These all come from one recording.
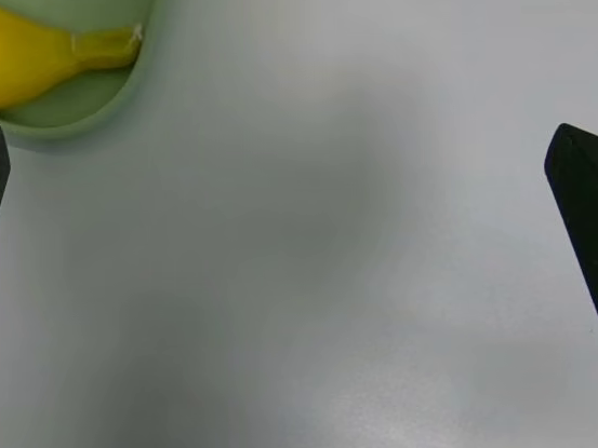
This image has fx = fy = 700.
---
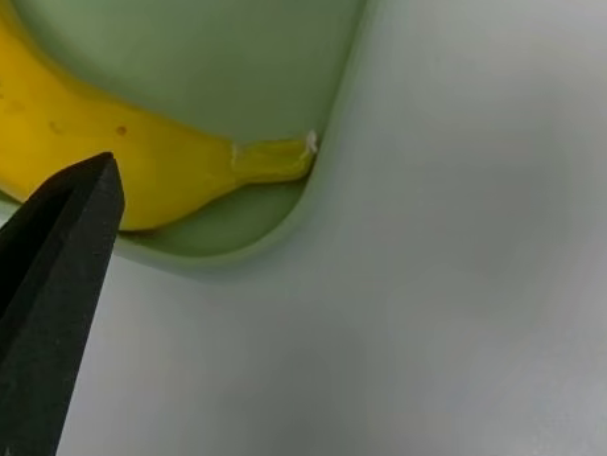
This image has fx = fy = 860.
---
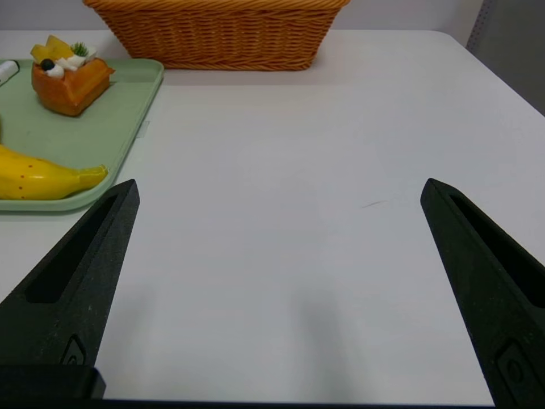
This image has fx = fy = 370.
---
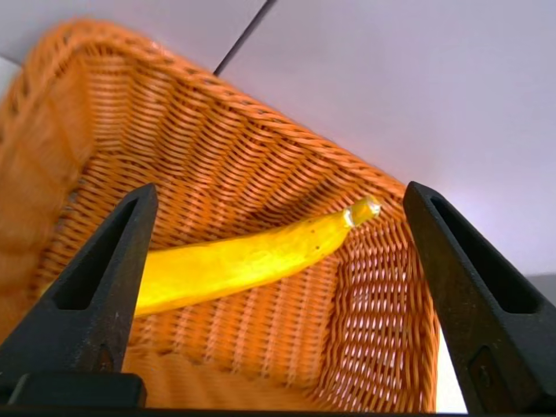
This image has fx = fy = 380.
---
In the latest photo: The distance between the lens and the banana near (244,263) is 9.8 in.
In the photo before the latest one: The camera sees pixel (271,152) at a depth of 12.8 in.
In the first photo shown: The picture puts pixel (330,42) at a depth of 9.0 in.
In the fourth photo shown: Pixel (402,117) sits 10.0 in from the camera.
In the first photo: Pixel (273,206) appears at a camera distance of 8.9 in.
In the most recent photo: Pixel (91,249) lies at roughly 3.3 in from the camera.
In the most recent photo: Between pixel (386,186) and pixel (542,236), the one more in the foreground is pixel (386,186).
